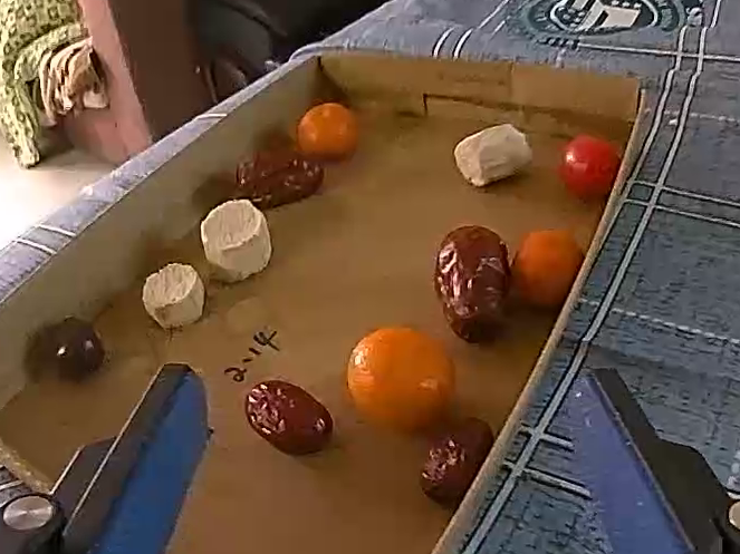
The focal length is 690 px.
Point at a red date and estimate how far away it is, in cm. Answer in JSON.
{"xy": [277, 178], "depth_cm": 33.9}
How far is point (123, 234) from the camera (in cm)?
30.9
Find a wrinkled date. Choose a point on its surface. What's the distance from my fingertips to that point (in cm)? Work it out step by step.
Where the fingertips would meet: at (390, 386), depth ~ 12.9 cm
Wrinkled date: at (472, 282), depth ~ 24.6 cm
Ahead = object depth - fingertip depth = 24.6 - 12.9 = 11.7 cm
Right of the fingertips ~ 3.1 cm
Down from the fingertips ~ -0.6 cm
Straight-line distance = sqrt(ahead**2 + right**2 + down**2) = sqrt(11.7**2 + 3.1**2 + (-0.6)**2) = 12.1 cm
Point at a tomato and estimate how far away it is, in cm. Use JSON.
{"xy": [589, 164], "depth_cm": 30.4}
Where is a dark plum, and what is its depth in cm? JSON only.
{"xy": [68, 349], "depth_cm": 25.7}
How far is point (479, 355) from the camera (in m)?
0.246
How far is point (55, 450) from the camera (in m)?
0.230
